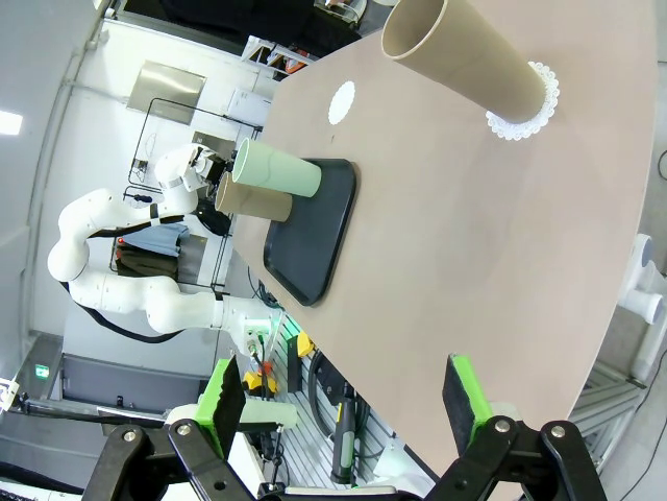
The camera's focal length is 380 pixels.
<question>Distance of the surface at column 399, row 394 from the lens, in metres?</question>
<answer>0.427 metres</answer>
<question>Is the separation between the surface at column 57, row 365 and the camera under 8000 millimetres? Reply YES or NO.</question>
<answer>YES</answer>
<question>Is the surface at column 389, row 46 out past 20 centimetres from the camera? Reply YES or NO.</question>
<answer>YES</answer>
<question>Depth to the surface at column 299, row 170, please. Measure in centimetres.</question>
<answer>69.1 centimetres</answer>
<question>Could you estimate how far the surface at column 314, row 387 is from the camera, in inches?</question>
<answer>34.2 inches</answer>
